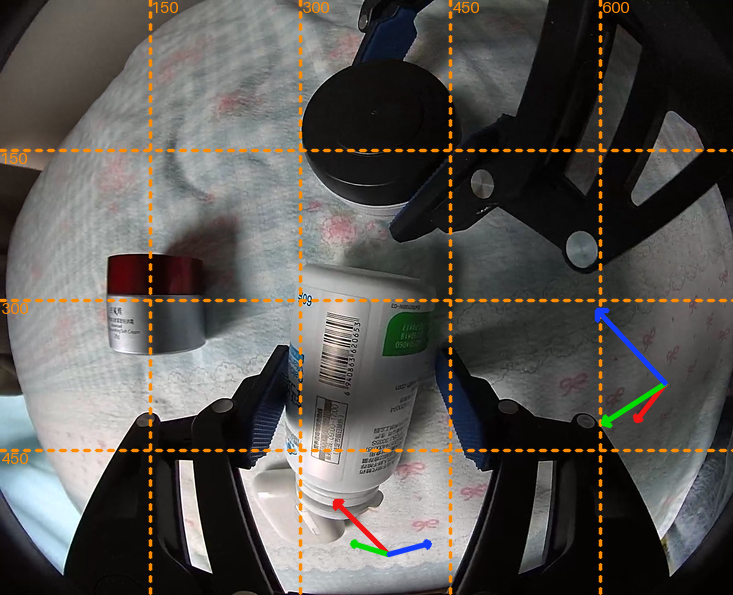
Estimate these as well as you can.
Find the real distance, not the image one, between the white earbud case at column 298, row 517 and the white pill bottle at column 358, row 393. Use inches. 4.0 inches.
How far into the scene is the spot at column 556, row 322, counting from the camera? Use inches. 4.2 inches.
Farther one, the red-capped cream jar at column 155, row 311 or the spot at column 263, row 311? The spot at column 263, row 311.
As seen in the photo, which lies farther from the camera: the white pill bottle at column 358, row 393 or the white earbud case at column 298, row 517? The white earbud case.
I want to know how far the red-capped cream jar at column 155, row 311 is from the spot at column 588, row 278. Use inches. 7.5 inches.
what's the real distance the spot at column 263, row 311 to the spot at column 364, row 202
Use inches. 2.7 inches.
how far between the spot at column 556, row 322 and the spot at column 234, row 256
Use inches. 6.0 inches.
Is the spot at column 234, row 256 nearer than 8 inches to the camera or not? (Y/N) Y.
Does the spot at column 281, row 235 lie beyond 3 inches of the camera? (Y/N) Y.
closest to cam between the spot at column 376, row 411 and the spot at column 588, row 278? The spot at column 376, row 411.
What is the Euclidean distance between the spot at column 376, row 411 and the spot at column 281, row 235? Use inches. 3.3 inches.
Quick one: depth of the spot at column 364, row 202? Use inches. 3.4 inches.
